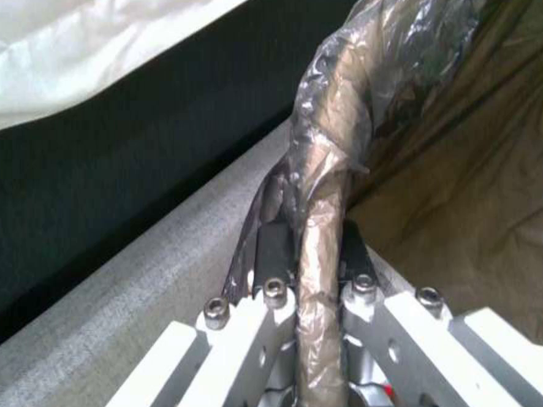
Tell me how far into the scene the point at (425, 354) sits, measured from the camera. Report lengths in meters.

0.071

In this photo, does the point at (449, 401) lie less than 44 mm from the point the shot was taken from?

no

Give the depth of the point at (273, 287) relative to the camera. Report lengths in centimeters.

10.1

